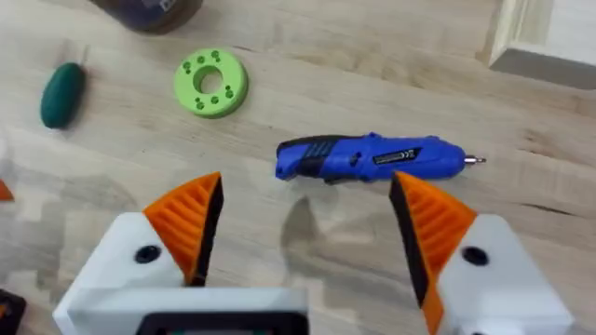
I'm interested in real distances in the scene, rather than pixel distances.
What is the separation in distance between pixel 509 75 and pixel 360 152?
0.207m

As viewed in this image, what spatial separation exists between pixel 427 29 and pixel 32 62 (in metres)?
0.534

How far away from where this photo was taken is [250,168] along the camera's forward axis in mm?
415

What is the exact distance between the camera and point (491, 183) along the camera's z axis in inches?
15.08

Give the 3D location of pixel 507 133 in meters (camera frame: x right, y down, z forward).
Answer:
(0.236, -0.033, 0.391)

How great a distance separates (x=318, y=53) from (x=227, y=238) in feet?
0.835

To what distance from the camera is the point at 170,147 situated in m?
0.431

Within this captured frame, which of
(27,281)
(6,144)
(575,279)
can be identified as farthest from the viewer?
(6,144)

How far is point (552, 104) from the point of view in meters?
0.391

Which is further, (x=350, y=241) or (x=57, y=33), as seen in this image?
(x=57, y=33)

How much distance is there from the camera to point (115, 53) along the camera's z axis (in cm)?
46.2

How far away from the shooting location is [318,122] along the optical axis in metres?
0.416

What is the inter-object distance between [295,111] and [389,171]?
13.9 centimetres

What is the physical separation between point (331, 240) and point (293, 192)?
71 mm

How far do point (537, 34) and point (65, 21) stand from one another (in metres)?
0.595

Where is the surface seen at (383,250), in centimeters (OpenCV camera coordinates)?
(9.1, 10.0, 38.3)

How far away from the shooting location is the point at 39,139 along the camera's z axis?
0.452m

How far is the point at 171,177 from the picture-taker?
0.424 m

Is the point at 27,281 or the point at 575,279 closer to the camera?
the point at 575,279

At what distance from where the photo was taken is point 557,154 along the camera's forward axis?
38.1cm

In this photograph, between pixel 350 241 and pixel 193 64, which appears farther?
pixel 193 64

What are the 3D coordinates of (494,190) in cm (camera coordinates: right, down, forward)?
(21.5, 3.2, 38.2)

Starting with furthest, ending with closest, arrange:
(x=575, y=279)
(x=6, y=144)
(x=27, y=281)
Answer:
(x=6, y=144) > (x=27, y=281) > (x=575, y=279)
